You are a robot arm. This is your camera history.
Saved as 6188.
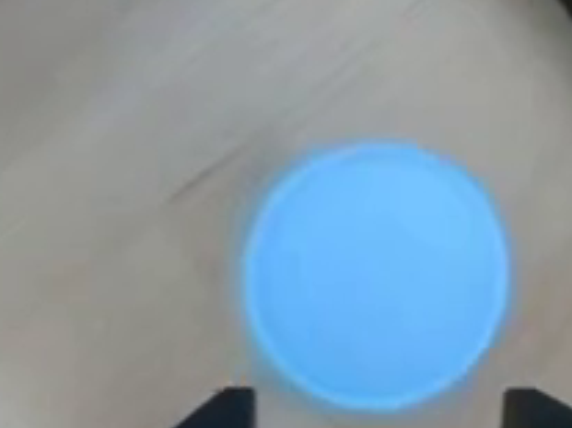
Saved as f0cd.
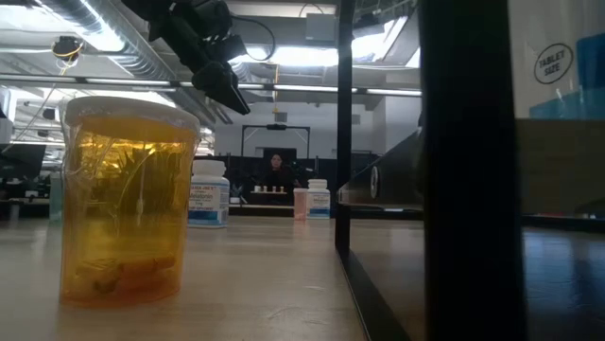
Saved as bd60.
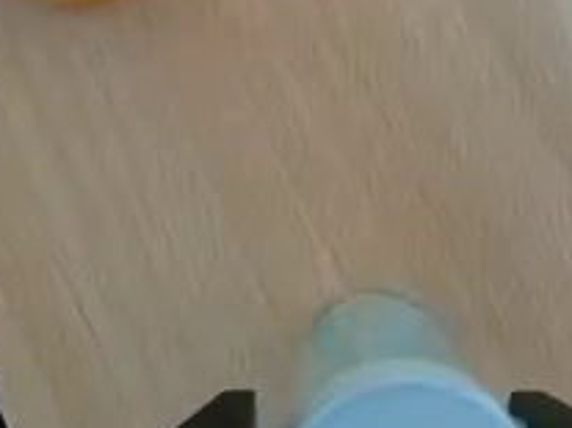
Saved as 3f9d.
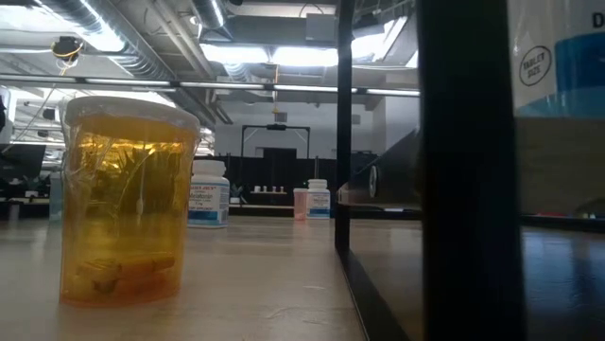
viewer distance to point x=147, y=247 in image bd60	151 millimetres
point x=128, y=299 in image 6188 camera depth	145 millimetres
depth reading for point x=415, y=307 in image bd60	147 millimetres
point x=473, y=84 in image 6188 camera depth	146 millimetres
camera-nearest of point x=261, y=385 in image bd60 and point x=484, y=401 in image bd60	point x=484, y=401 in image bd60
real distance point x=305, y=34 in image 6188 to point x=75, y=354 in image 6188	63 millimetres
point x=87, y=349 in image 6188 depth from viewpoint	145 millimetres
